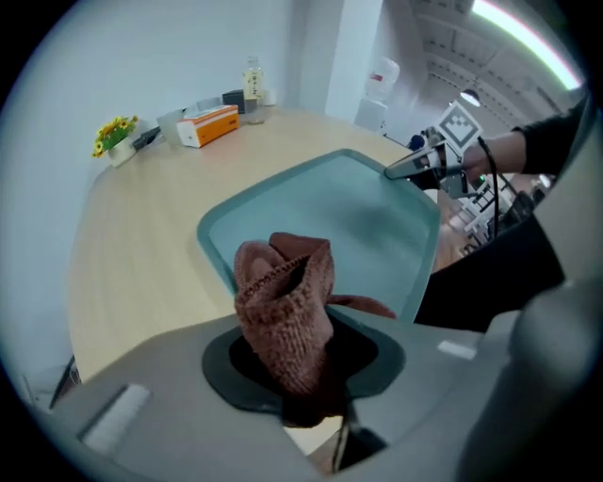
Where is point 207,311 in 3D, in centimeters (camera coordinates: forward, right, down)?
(10.9, -8.8, 6.8)

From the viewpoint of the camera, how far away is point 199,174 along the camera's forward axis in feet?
0.710

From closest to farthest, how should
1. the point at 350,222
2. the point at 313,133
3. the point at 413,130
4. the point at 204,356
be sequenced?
the point at 204,356, the point at 350,222, the point at 313,133, the point at 413,130

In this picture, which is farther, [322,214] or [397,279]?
[322,214]

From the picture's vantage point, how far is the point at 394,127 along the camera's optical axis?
279.4cm

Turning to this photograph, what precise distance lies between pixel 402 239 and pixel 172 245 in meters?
0.303

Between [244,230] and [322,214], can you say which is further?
[322,214]

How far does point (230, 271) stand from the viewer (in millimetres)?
133

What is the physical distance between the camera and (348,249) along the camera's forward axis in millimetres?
160

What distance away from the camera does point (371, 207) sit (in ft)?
0.667

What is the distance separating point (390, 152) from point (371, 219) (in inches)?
13.89

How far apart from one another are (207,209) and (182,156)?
0.788ft

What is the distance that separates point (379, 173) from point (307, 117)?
45.2 cm

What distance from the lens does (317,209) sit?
0.189m

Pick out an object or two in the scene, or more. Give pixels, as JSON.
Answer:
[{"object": "bunched reddish-brown cloth", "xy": [287, 315]}]

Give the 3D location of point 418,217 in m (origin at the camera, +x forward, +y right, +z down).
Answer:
(0.206, 0.203, -0.035)

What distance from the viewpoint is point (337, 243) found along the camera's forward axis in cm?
16.3

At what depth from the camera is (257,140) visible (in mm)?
305
